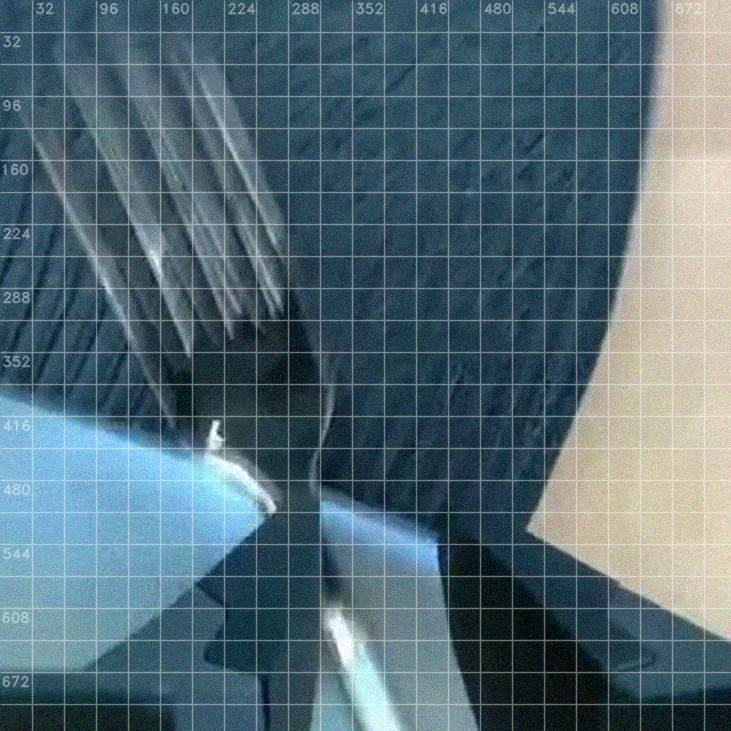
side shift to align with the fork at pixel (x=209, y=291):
Left by 2.7 cm.
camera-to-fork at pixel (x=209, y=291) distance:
10.7 cm.
